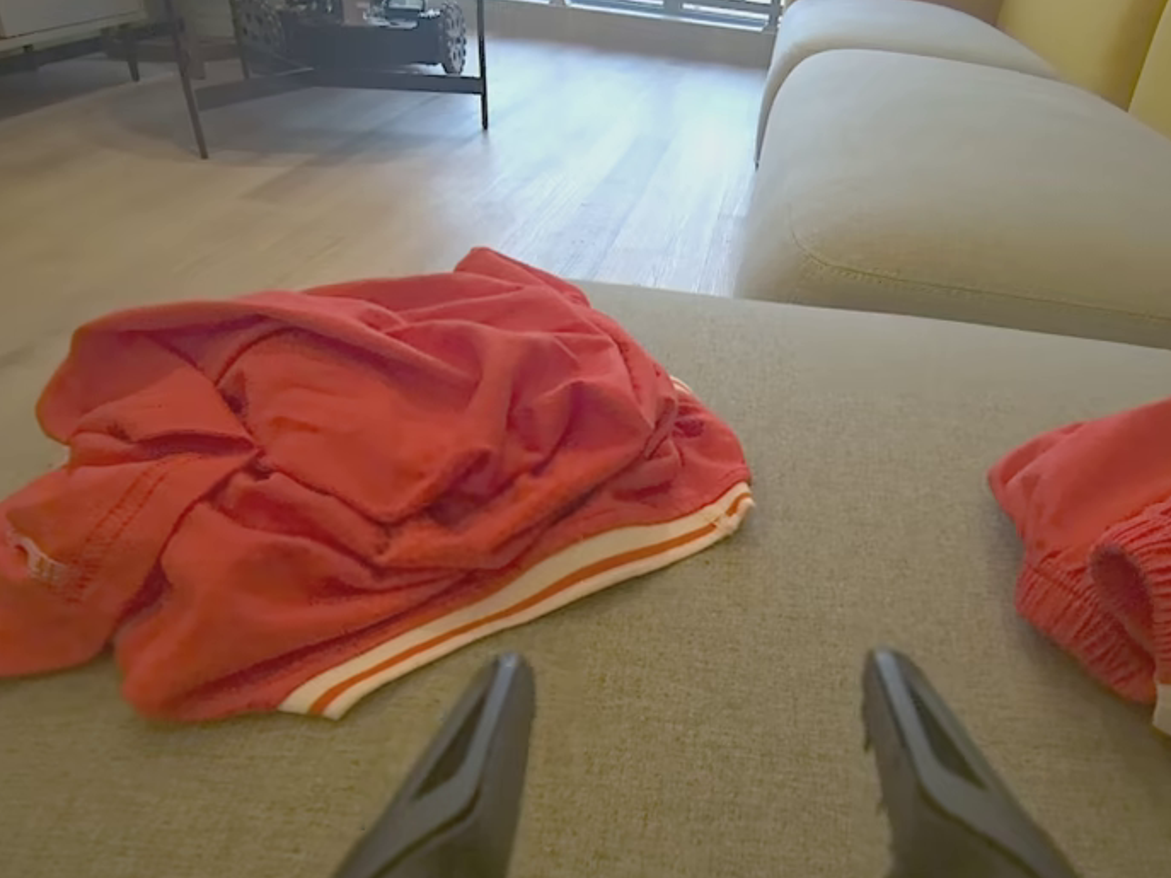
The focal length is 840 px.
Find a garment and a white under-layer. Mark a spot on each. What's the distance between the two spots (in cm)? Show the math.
Garment: pixel (399, 457), depth: about 24.3 cm
White under-layer: pixel (628, 551), depth: about 25.3 cm
Difference in the image plane: about 7.1 cm
Depth difference = 25.3 - 24.3 = 1.0 cm
Total distance = sqrt(difference in the image plane^2 + depth difference^2) = sqrt(7.1^2 + 1.0^2) = 7.2 cm
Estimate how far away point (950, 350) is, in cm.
40.9
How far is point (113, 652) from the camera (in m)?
0.228
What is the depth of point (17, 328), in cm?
107.4
